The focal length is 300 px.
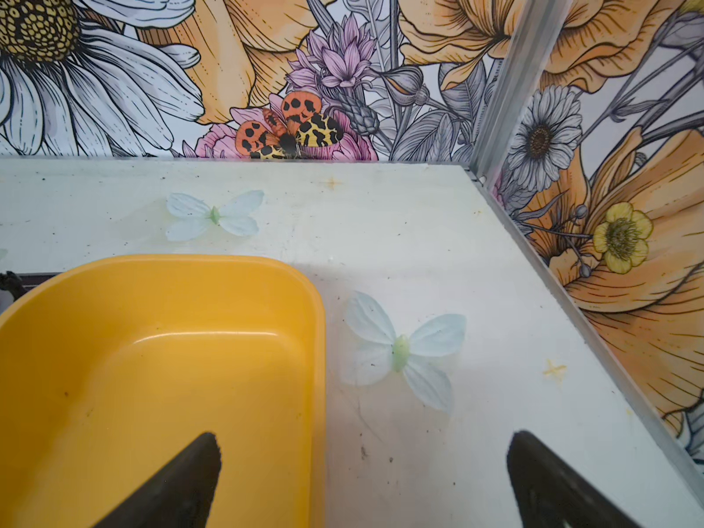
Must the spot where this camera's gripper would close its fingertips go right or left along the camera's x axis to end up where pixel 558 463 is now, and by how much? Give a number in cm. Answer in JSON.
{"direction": "right", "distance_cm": 4.8}

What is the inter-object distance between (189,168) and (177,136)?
70 millimetres

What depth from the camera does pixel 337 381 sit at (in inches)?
8.30

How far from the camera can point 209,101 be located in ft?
1.331

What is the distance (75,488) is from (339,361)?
0.157m

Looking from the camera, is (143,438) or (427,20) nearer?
(143,438)

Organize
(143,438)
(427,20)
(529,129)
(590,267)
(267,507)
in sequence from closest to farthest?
(267,507) < (143,438) < (590,267) < (427,20) < (529,129)

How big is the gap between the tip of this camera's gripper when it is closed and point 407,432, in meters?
0.115

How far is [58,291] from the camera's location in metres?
0.175

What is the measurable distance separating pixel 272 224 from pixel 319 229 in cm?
5.1

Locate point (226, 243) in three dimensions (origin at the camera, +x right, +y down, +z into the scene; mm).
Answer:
(-125, -18, 303)

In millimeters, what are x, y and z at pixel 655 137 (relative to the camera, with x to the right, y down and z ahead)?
(273, -107, 260)

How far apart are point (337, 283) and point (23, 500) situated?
21.9 centimetres

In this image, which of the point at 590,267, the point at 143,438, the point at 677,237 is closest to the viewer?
the point at 143,438

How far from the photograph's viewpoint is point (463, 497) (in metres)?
0.166

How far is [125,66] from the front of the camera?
372 millimetres

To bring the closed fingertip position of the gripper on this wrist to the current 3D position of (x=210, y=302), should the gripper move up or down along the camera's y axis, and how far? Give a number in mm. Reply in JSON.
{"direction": "up", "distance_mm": 29}

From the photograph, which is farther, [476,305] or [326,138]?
[326,138]

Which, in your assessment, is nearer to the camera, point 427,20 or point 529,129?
point 427,20

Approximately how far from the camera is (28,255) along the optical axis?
0.908ft

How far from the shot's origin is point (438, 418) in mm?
197

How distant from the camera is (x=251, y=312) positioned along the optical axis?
0.712 ft

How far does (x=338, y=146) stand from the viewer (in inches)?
18.41

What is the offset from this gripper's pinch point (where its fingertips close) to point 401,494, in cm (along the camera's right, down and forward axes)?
(2.6, 7.1, 7.4)

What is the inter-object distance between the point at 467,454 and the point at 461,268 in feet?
0.546

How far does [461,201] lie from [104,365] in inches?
15.22

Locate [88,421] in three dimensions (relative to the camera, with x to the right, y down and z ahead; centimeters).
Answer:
(-15.8, 8.9, 18.1)
